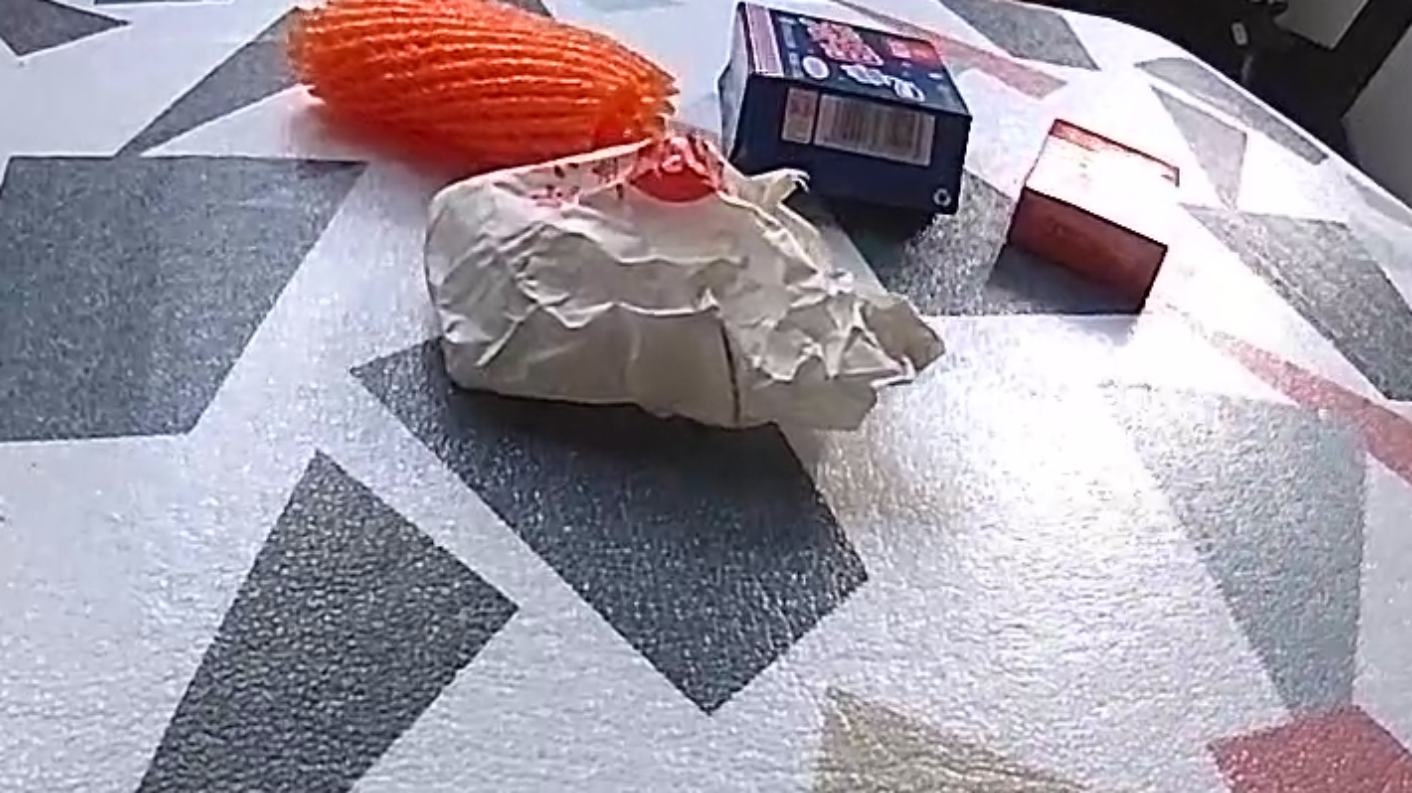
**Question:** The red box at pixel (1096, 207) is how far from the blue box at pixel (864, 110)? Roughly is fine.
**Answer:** 0.09 meters

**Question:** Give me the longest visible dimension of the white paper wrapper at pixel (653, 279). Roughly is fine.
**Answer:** 0.13 meters

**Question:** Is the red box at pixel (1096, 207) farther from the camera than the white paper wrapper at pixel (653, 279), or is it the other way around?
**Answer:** the red box

